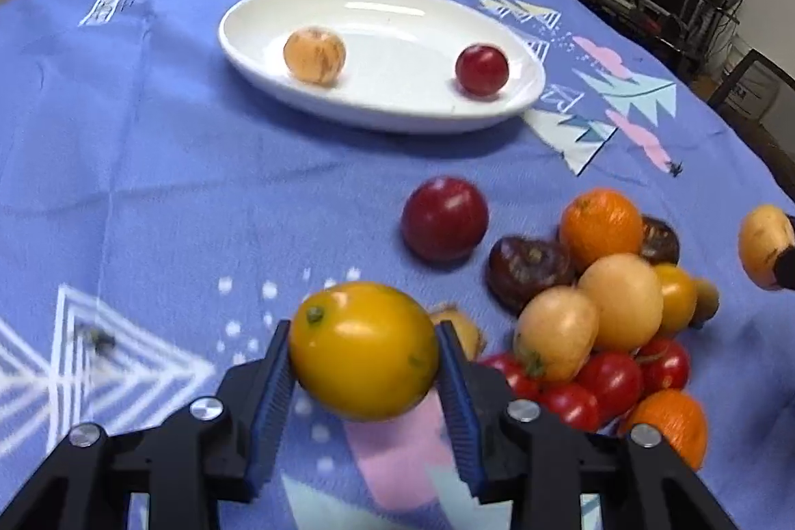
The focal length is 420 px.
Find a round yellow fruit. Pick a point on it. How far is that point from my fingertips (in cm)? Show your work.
Where the fingertips would meet: at (362, 331), depth ≈ 13.1 cm
Round yellow fruit: at (364, 350), depth ≈ 9.3 cm
Forward = object depth - fingertip depth = 9.3 - 13.1 = -3.8 cm
Right of the fingertips ≈ 0.1 cm
Down from the fingertips ≈ -0.6 cm
Straight-line distance = sqrt(forward^2 + right^2 + down^2) = sqrt((-3.8)^2 + 0.1^2 + (-0.6)^2) = 3.8 cm
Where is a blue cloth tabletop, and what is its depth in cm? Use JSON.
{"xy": [91, 165], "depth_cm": 20.4}
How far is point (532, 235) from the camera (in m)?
0.218
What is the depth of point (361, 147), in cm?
24.4
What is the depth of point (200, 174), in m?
0.213
